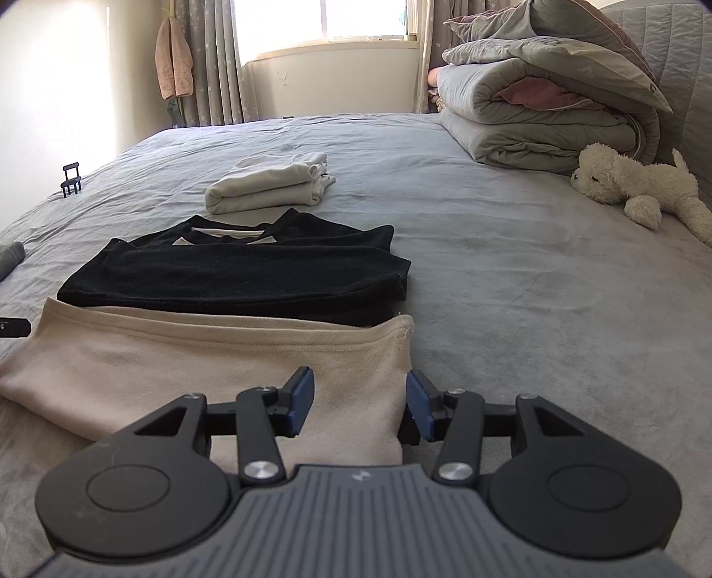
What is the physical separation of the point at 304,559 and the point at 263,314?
0.743 ft

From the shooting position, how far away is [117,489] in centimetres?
4.2

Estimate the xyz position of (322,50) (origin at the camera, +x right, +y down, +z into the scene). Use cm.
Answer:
(-26.9, -183.2, 196.9)

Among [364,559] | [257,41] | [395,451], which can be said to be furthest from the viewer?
[257,41]

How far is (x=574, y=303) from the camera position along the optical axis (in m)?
0.27

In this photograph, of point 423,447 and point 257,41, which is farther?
point 257,41

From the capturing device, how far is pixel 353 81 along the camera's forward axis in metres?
2.10

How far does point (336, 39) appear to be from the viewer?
77.37 inches

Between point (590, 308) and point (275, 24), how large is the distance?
282.5cm

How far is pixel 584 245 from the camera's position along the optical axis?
35.0cm

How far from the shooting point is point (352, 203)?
45.8 centimetres

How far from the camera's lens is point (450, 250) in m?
0.35

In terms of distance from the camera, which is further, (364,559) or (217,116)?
(217,116)

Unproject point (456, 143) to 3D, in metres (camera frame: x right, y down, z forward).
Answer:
(0.268, -0.417, 0.812)

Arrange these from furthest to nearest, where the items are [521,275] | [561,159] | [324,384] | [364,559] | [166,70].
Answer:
[166,70], [561,159], [521,275], [324,384], [364,559]

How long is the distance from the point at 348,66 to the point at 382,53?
0.28 metres

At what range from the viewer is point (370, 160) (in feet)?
2.13

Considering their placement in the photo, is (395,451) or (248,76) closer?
(395,451)

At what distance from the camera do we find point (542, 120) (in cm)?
56.3

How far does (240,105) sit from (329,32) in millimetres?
908

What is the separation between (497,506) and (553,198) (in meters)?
0.55

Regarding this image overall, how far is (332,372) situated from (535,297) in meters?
0.20

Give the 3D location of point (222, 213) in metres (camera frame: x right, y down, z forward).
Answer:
(-0.209, -0.126, 0.466)
